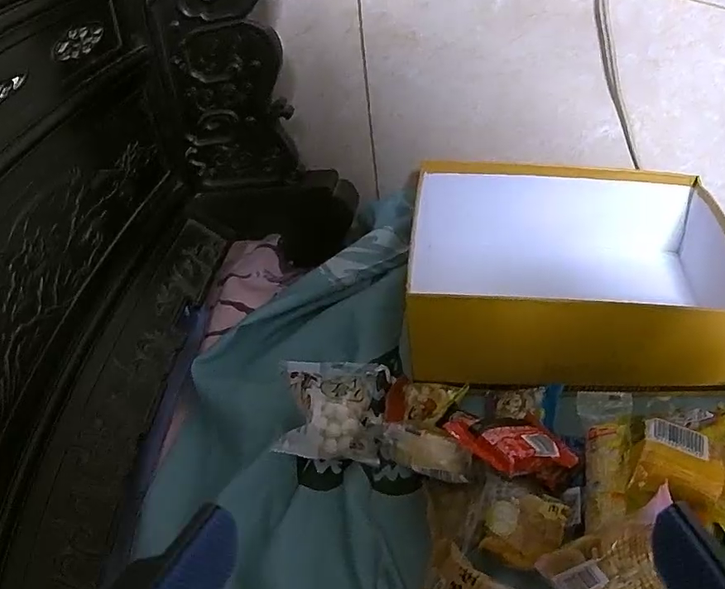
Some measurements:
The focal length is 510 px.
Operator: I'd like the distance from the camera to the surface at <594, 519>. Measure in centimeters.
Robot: 30.1 centimeters.
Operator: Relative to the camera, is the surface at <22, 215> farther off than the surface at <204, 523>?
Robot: Yes.
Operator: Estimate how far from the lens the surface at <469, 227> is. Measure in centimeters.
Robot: 59.0 centimeters.
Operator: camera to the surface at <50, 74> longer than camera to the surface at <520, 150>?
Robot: No.
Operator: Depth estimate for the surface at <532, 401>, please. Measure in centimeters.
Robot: 40.7 centimeters.
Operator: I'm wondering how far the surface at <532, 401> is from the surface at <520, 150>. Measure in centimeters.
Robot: 31.4 centimeters.
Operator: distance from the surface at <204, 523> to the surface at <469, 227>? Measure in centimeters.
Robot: 53.6 centimeters.
